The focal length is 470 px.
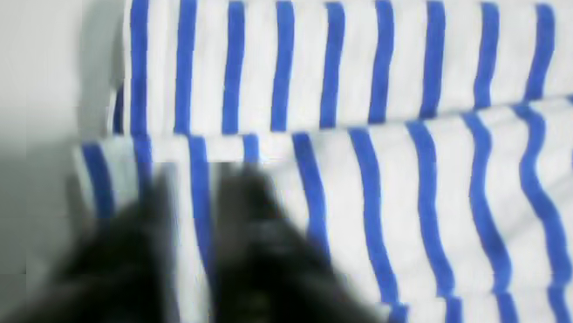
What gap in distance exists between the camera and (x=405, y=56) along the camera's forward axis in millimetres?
175

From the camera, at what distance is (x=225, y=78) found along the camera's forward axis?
0.509ft

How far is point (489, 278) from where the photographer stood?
16.2 cm

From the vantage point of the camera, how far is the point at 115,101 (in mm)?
164

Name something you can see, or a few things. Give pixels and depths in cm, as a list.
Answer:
- T-shirt [465,171]: 16.3 cm

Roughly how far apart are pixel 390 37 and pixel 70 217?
129mm

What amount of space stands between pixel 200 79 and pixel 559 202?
12.4cm

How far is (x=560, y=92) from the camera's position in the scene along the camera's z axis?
185 mm

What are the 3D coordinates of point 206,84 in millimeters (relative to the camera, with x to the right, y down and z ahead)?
(-26, -25, 154)

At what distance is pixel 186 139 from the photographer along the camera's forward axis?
149 millimetres

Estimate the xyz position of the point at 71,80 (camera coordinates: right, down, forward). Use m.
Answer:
(-0.080, -0.030, 0.169)

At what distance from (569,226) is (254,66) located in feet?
0.377

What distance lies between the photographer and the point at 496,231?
16.4cm

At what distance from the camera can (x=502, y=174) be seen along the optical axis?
16.7 cm

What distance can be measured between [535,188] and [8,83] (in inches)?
7.43
